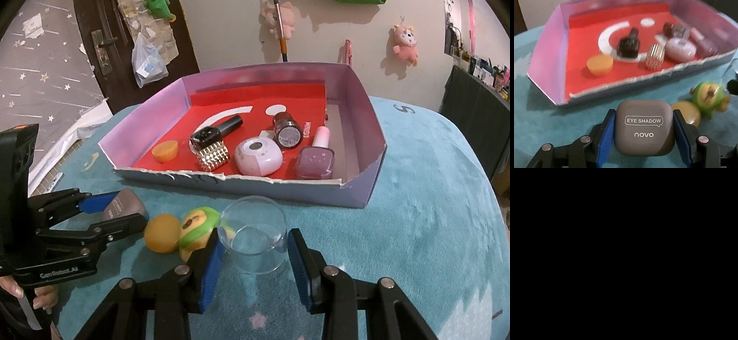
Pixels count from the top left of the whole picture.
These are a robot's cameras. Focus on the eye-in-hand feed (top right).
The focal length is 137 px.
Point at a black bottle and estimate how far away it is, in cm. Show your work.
Position in the image: (628, 47)
Edges: (618, 42), (640, 43)
Apparent size = √((640 − 618)² + (43 − 42)²) = 22 px
Actual size ≈ 3.4 cm
Depth = focal length × actual size ÷ apparent size = 137 × 3.4 ÷ 22 = 21.2 cm
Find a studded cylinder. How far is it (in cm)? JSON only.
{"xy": [654, 56], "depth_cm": 18.2}
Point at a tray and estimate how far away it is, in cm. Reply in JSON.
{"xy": [547, 51], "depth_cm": 15.0}
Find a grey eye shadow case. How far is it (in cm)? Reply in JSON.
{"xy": [645, 128], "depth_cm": 9.9}
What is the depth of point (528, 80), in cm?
17.1
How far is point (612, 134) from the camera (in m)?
0.097
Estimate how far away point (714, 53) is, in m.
0.223
